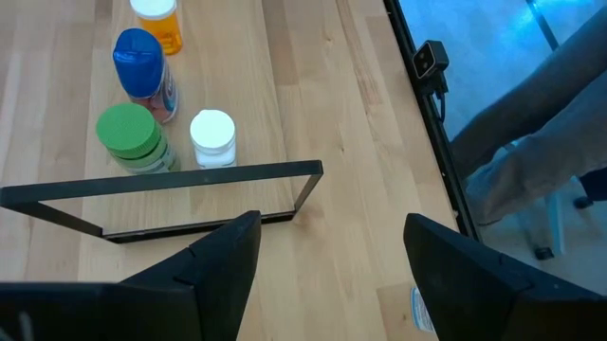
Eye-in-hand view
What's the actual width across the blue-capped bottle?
45 mm
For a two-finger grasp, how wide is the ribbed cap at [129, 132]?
48 mm
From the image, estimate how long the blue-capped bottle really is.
97 mm
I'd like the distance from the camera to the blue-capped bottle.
277 mm
